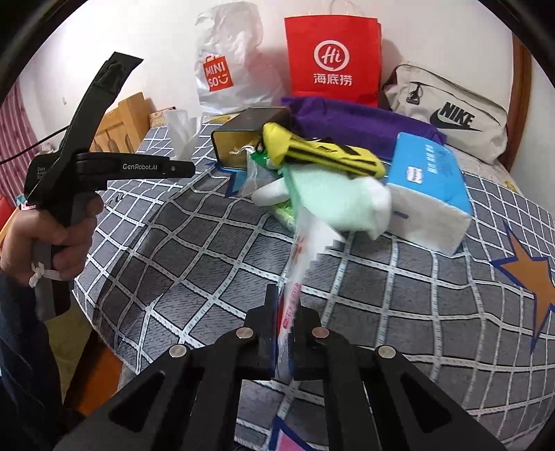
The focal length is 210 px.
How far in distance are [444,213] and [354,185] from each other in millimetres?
86

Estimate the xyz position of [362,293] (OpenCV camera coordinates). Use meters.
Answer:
(0.062, 0.045, 0.154)

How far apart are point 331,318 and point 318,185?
9.8cm

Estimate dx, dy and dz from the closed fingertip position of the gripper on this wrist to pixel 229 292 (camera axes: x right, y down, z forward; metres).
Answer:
(-0.042, 0.009, 0.033)

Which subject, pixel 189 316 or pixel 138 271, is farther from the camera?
pixel 138 271

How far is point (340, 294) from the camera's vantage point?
0.508ft

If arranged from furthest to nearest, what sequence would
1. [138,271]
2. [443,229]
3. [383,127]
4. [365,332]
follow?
[383,127] → [138,271] → [443,229] → [365,332]

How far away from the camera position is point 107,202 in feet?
0.89

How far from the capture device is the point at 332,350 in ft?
0.21

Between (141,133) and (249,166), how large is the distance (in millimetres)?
874

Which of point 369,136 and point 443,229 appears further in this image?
point 369,136

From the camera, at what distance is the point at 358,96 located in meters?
0.41

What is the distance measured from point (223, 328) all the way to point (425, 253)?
18.6 cm

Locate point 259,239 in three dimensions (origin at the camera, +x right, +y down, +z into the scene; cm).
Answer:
(-2.0, 0.3, 19.6)

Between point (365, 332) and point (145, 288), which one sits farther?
point (145, 288)

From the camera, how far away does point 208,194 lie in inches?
9.84

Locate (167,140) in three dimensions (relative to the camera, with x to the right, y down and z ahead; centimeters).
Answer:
(-27.2, -22.7, 42.0)

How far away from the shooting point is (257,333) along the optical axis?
0.07 meters

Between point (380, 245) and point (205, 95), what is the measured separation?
0.59 m

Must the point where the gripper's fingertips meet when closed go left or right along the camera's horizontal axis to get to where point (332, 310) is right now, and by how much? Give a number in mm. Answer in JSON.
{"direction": "right", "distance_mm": 36}

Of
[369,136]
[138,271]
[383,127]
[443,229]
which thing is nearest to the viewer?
[443,229]

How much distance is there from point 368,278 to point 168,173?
0.655ft

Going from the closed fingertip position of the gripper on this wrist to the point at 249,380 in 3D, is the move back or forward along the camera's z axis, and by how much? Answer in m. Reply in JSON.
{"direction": "back", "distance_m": 0.021}

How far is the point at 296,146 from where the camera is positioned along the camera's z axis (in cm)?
14.5

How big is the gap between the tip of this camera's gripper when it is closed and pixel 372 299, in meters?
0.07

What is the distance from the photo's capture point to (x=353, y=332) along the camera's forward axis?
132 millimetres

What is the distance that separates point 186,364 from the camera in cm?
5.4
